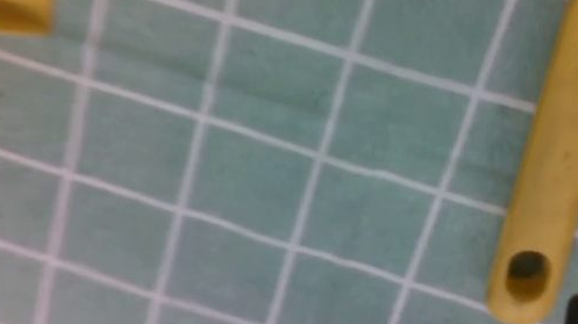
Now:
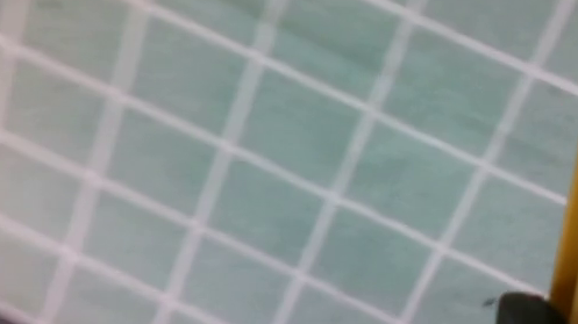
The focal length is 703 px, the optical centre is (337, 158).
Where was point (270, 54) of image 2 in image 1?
[212, 112]
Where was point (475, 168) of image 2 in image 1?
[431, 198]
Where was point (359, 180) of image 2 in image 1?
[318, 226]
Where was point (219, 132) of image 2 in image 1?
[172, 199]
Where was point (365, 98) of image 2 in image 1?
[314, 144]
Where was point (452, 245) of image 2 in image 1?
[417, 279]
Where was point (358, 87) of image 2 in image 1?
[305, 135]
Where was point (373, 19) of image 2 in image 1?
[311, 67]
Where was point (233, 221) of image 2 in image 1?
[197, 283]
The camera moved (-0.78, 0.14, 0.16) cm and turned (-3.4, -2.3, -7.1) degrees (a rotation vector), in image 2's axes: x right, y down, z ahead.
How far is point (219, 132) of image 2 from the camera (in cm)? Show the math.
In image 1: (172, 199)
Lens distortion: small
With the camera's turn undone = (172, 199) rotated by (3.4, 2.3, 7.1) degrees = (200, 138)
Shift in x = 200 - 219 = -19 px
Pixels from centre = 200 - 337 = -137 px
Depth = (focal length * move right - pixels from centre * move ahead) / shift = (703 * (-0.78) - (-137) * 0.16) / (-19) = (-548.34 - (-21.92)) / (-19) = -526.42 / (-19) = 27.7 cm
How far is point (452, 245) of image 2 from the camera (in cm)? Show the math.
In image 1: (417, 279)
Lens distortion: small
With the camera's turn undone = (417, 279) rotated by (3.4, 2.3, 7.1) degrees = (432, 248)
Shift in x = 432 - 452 = -20 px
Pixels from centre = 432 - 337 = 95 px
Depth = (focal length * move right - pixels from centre * move ahead) / shift = (703 * (-0.78) - 95 * 0.16) / (-20) = (-548.34 - 15.2) / (-20) = -563.54 / (-20) = 28.2 cm
